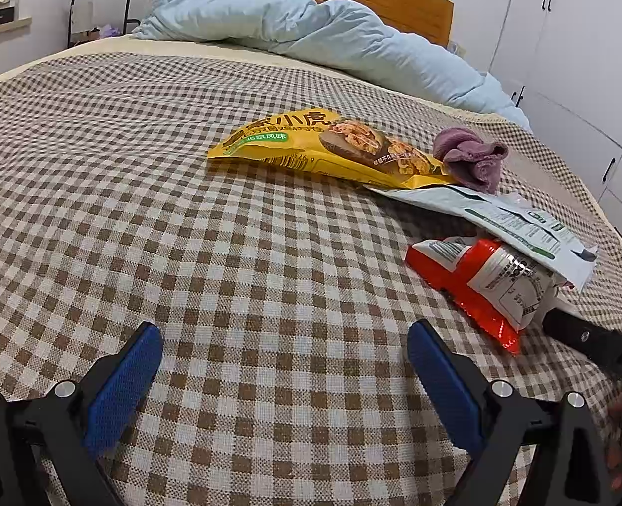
Query: Quick one: depth of pixel (351, 472)? Give it in centimeters.
Result: 8.2
Query: Determine the distance from pixel (265, 373) to pixel (189, 24). Give it in centimeters.
Result: 112.4
Query: Need to know the nearer one: pixel (265, 373) or pixel (357, 205).
Result: pixel (265, 373)
Query: is pixel (411, 164) further away than 10 cm from cam
Write 1 for yes and 0 for no.
Result: 1
Query: Say the depth of pixel (408, 476). Give it in centimeters.
Result: 8.3
Query: Camera-to-pixel (189, 24) range? Give it in centimeters.
Result: 77.0
